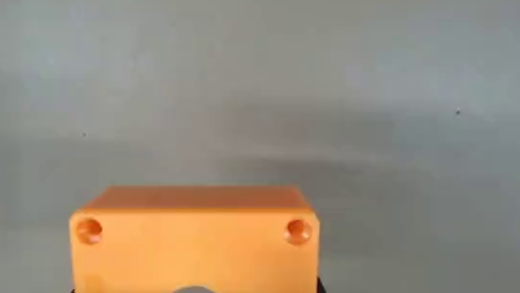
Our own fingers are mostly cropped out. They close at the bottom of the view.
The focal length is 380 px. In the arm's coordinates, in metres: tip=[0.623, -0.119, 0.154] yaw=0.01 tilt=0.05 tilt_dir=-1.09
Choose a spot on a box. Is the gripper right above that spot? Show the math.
Box: pixel (194, 246)
Where the gripper would land: (204, 284)
Offset right in the picture ≈ -0.001 m
Offset up in the picture ≈ 0.032 m
Picture right, in the arm's axes = (cos(yaw), sin(yaw)) = (cos(0.01), sin(0.01)) = (1.000, 0.010)
Picture up, in the arm's axes = (-sin(yaw), cos(yaw)) = (-0.010, 1.000)
Move = offset right * picture right + offset up * picture up = -0.001 * (1.000, 0.010) + 0.032 * (-0.010, 1.000) = (-0.001, 0.032) m
New position = tip + move = (0.623, -0.119) + (-0.001, 0.032) = (0.622, -0.087) m
Length of the move = sqrt((-0.001)^2 + 0.032^2) = 0.032 m
Lined up (within 0.02 m)? 0.032 >= 0.02, so no
